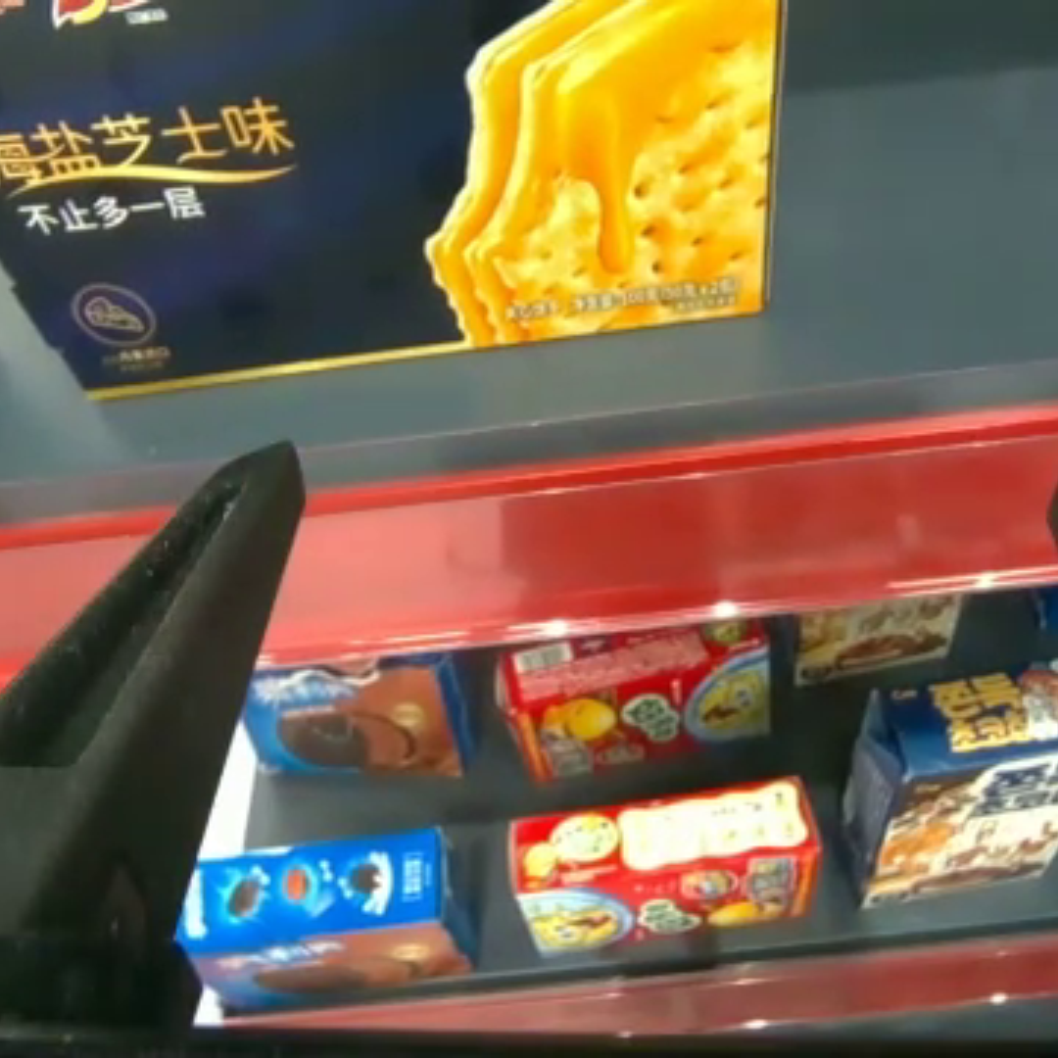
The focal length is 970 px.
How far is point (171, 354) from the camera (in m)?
0.218
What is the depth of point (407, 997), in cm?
49.6
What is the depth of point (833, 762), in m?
0.554
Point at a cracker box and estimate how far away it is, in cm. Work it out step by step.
Position in the image: (653, 868)
Edges: (517, 890), (819, 845)
Apparent size = √((819 − 517)² + (890 − 845)²) = 305 px
Real size ≈ 14.5 cm
Distance from the camera = focal length × real size / apparent size = 970 × 14.5 / 305 = 46.1 cm
